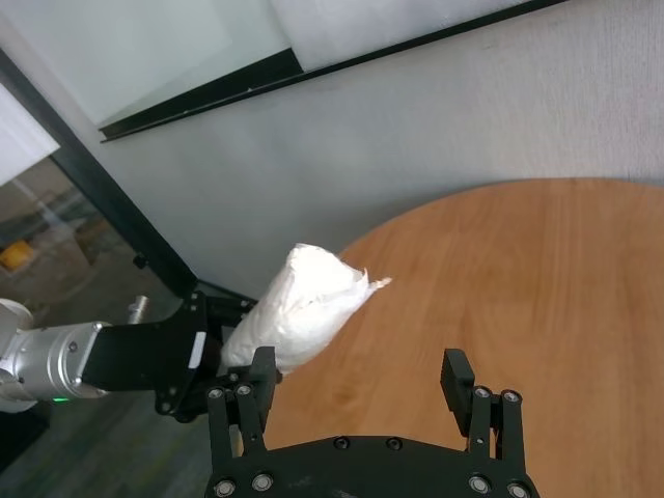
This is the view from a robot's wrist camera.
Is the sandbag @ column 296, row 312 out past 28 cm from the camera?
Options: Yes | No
No
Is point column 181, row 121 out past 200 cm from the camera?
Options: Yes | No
No
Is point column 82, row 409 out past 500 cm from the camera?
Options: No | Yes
No
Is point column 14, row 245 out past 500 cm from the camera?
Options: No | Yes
No
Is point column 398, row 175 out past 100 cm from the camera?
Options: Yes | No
No
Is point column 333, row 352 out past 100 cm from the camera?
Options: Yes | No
No
